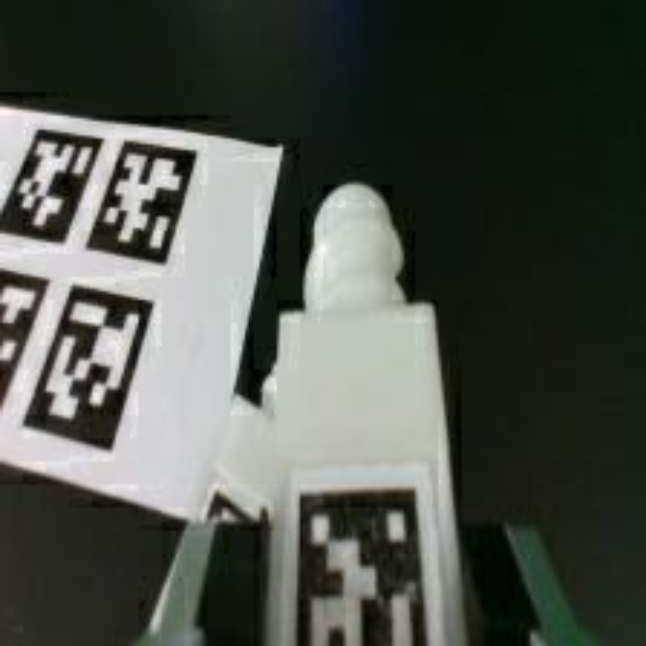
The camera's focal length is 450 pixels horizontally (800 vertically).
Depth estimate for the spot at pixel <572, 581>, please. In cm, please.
17.2 centimetres.

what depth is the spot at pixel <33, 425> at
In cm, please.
21.2 centimetres.

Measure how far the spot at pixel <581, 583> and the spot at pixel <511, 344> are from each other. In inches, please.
2.4 inches.

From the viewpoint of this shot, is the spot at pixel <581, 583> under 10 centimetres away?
Nope.

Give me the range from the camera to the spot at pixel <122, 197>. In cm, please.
25.7 centimetres.

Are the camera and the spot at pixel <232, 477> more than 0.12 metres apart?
Yep.

